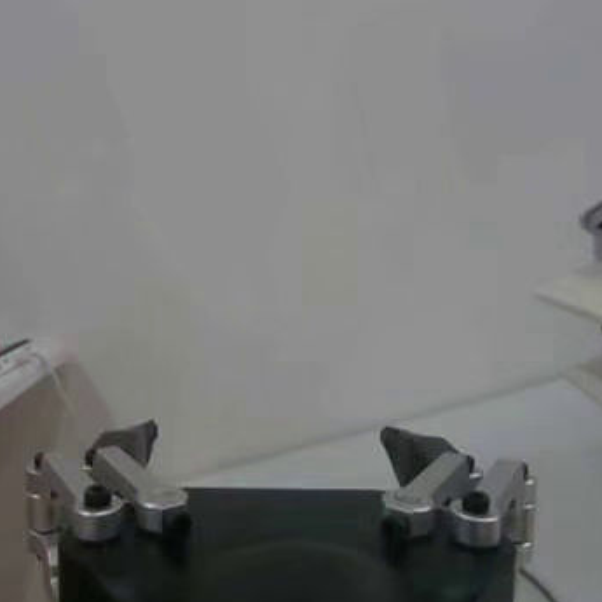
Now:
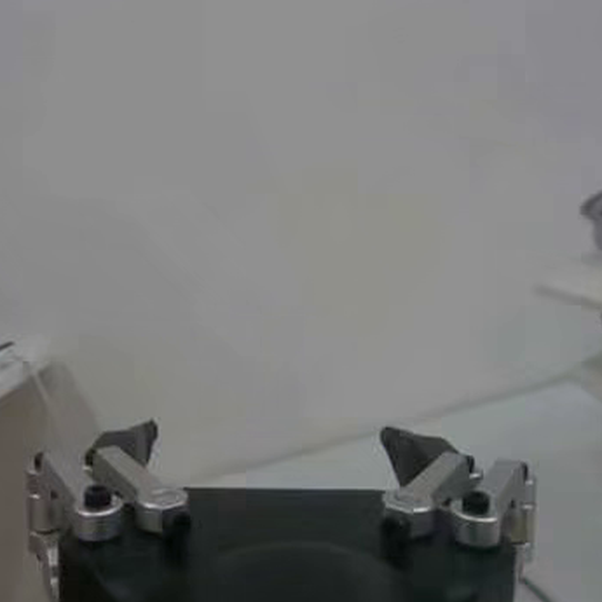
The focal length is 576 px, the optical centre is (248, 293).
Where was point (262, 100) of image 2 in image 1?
[271, 103]
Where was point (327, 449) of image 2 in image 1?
[333, 443]
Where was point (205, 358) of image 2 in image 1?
[214, 355]
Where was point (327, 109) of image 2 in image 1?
[335, 112]
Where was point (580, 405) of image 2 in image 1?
[579, 402]
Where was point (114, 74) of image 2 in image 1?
[126, 77]
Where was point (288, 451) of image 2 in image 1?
[295, 444]
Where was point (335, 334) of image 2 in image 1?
[342, 331]
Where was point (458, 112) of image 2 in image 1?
[463, 116]
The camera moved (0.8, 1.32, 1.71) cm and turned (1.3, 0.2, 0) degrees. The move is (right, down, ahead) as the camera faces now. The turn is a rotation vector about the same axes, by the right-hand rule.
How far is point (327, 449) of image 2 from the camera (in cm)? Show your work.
In image 1: (333, 443)
Lens distortion: small
Corrected for the turn = (333, 443) rotated by (-1.3, -0.2, 0) degrees = (331, 457)
Parallax in y = 457 − 449 = 8 px, too small to triangulate
Estimated depth ≈ 65.2 cm
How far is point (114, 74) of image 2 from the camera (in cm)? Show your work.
In image 1: (126, 77)
Lens distortion: small
Corrected for the turn = (126, 77) rotated by (-1.3, -0.2, 0) degrees = (125, 92)
Parallax in y = 92 − 74 = 18 px
Pixels from centre = 92 − 293 = -201 px
Depth = (focal length × move down − pixels from centre × move ahead) / parallax = (576 × 1.32 − (-201) × 1.71) / 18 = (760.32 − (-343.71)) / 18 = 1104.03 / 18 = 61.3 cm
